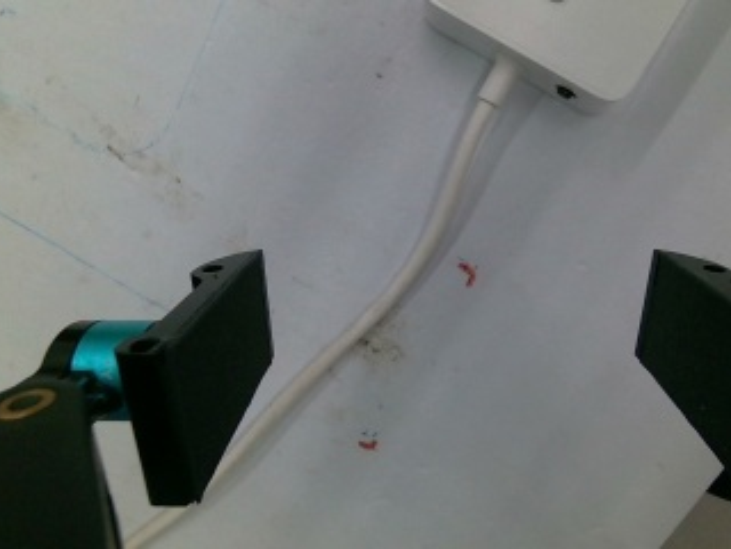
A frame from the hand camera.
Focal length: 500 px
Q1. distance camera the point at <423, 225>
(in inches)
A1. ~8.6 in

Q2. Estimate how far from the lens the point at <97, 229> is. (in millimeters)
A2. ~251 mm

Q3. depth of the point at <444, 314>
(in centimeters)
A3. ~22.3 cm

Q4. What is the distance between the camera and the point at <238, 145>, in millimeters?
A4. ~229 mm

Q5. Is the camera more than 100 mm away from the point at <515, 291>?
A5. yes

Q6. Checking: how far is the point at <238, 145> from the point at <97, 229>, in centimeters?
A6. ~8.4 cm

